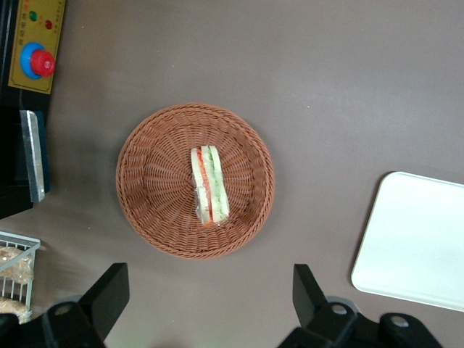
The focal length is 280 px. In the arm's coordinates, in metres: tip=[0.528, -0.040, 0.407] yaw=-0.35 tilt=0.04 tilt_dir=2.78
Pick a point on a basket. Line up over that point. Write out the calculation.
Basket: pixel (154, 173)
Spot straight below the gripper: (234, 171)
Gap right in the image ~ -0.161 m
Gap up in the image ~ -0.005 m
Image right, in the arm's axes = (cos(yaw), sin(yaw)) = (cos(-0.35), sin(-0.35)) = (0.939, -0.343)
Image up, in the arm's axes = (-sin(yaw), cos(yaw)) = (0.343, 0.939)
Move = gap right * image right + gap up * image up = -0.161 * (0.939, -0.343) + (-0.005) * (0.343, 0.939) = (-0.153, 0.051) m
Goal = tip + move = (0.528, -0.040) + (-0.153, 0.051) = (0.375, 0.011) m
Length of the move = sqrt((-0.153)**2 + 0.051**2) = 0.161 m
Lined up before moving (within 0.02 m)? 0.161 >= 0.02, so no
